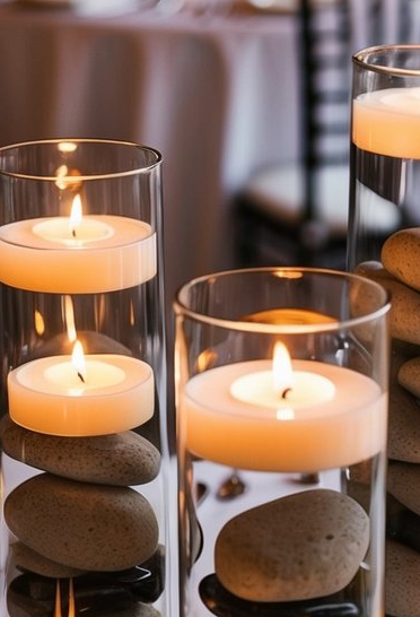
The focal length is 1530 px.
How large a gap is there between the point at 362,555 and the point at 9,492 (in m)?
0.23

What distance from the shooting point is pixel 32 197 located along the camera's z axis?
2.95 feet

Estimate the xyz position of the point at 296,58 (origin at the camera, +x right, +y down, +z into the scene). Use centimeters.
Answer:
(17, -50, 309)

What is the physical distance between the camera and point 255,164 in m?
3.20

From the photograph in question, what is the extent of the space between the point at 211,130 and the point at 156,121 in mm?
110

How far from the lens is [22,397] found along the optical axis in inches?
32.8

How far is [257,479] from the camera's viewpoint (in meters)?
0.72

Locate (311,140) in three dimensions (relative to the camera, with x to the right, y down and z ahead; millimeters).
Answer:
(193, -318, 2939)

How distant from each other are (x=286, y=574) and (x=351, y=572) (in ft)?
0.12

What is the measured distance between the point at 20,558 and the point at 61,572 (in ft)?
0.11

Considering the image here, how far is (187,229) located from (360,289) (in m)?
2.49

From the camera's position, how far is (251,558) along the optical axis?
69cm

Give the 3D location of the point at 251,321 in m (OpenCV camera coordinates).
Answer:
(0.02, 0.01, 0.73)

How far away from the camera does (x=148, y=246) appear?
881 millimetres

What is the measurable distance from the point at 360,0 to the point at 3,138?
827 mm

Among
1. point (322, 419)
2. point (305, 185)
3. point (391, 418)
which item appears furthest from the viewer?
point (305, 185)

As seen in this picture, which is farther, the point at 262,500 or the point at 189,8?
the point at 189,8

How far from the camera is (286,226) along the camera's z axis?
10.0 feet

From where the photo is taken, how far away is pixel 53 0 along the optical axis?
317 centimetres

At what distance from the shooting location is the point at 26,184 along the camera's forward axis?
2.95 feet

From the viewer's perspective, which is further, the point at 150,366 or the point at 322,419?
the point at 150,366

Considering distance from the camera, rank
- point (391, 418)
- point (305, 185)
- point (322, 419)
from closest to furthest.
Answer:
point (322, 419) → point (391, 418) → point (305, 185)

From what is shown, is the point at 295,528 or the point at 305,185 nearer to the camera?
the point at 295,528
